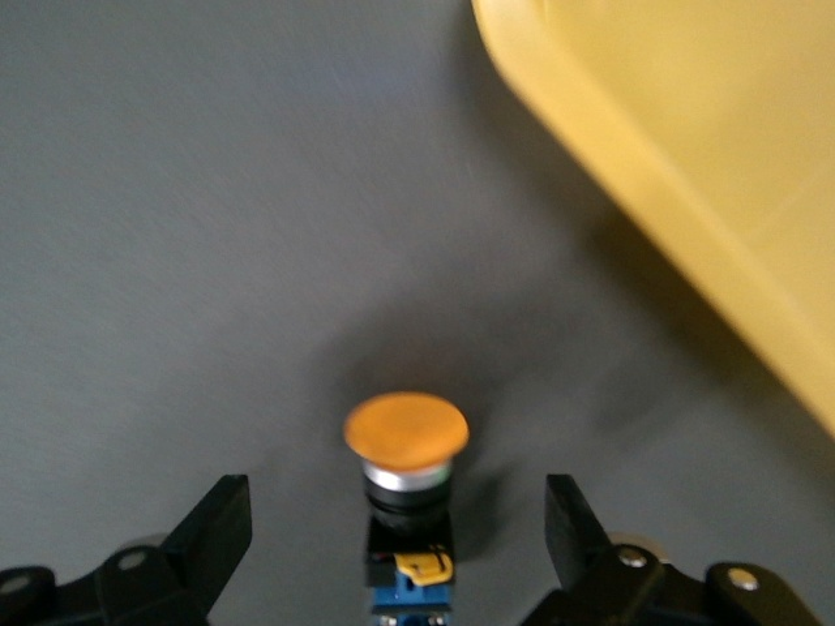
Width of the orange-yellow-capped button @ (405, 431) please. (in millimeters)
about 40 millimeters

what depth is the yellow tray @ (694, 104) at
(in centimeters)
about 15.4 centimeters

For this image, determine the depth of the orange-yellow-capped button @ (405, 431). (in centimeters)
about 16.1 centimeters

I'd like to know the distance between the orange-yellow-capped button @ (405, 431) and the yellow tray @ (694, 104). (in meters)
about 0.136 meters

